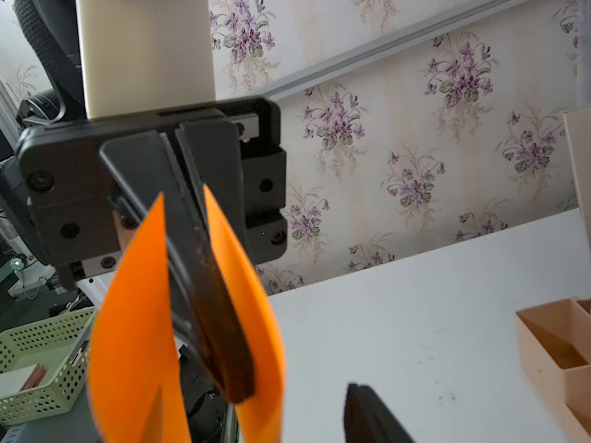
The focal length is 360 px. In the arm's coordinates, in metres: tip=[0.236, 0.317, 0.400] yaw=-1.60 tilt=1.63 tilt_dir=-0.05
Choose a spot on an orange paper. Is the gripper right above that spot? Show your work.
Orange paper: at (134, 391)
Where the gripper would land: (248, 404)
Gap right in the picture ≈ -0.014 m
Gap up in the picture ≈ -0.016 m (measured parallel to the ground, though from here the point appears above the landing spot)
Picture right, in the arm's axes = (cos(yaw), sin(yaw)) = (cos(-1.60), sin(-1.60)) = (-0.029, -1.000)
Picture up, in the arm's axes = (-sin(yaw), cos(yaw)) = (1.000, -0.029)
Move = gap right × picture right + gap up × picture up = -0.014 × (-0.029, -1.000) + (-0.016) × (1.000, -0.029) = (-0.016, 0.014) m
Target = tip + move = (0.236, 0.317) + (-0.016, 0.014) = (0.220, 0.331) m
Distance to move = √((-0.016)² + 0.014²) = 0.021 m
Lined up (within 0.02 m)? 0.021 ≥ 0.02, so no
